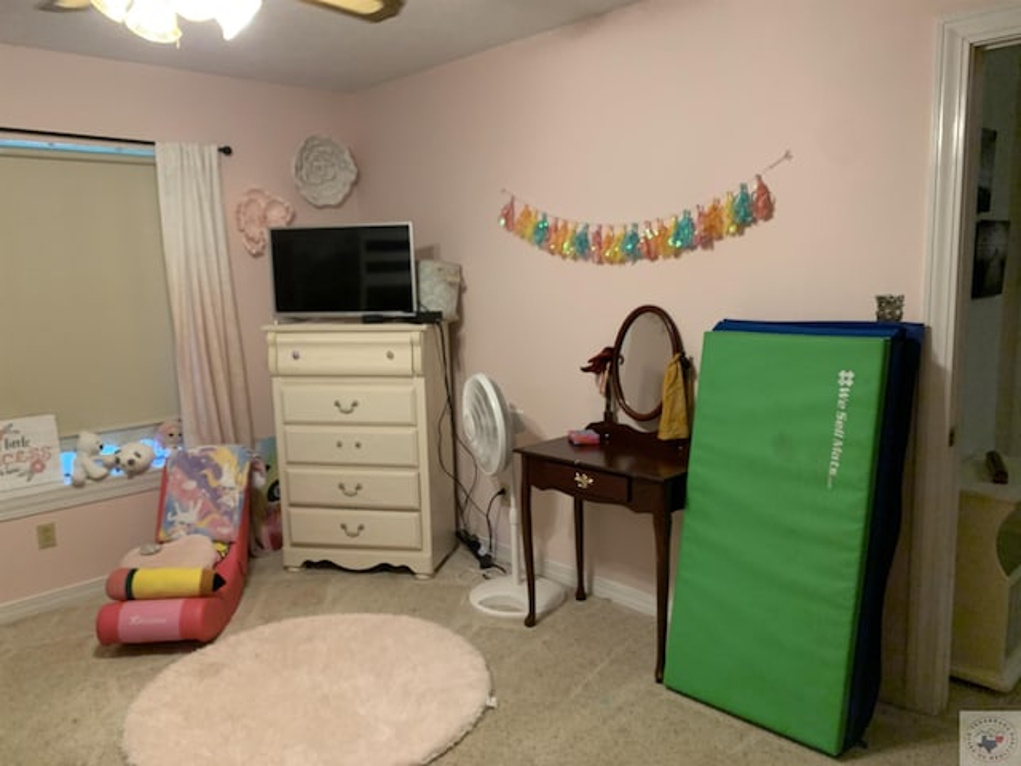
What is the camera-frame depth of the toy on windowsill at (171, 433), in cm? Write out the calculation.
Opposite edges: (169, 419), (169, 451)
True span across the view ≈ 15.2 cm
Span in pixels = 451 − 419 = 32 px
Focal length ≈ 790 px
Distance from the camera = focal length × true span / span in pixels = 790 × 15.2 / 32 = 375.2 cm
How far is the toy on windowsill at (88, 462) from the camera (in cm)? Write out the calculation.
Opposite edges: (82, 431), (82, 487)
True span across the view ≈ 24.7 cm
Span in pixels = 487 − 431 = 56 px
Distance from the camera = focal length × true span / span in pixels = 790 × 24.7 / 56 = 348.4 cm
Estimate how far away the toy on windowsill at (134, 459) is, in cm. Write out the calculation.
Opposite edges: (113, 458), (155, 458)
True span across the view ≈ 19.1 cm
Span in pixels = 155 − 113 = 42 px
Distance from the camera = focal length × true span / span in pixels = 790 × 19.1 / 42 = 359.3 cm
